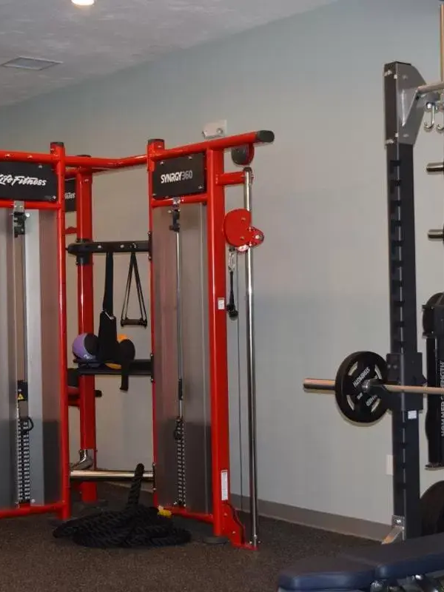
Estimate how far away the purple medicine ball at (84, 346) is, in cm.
549.6
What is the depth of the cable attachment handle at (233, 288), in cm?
512.1
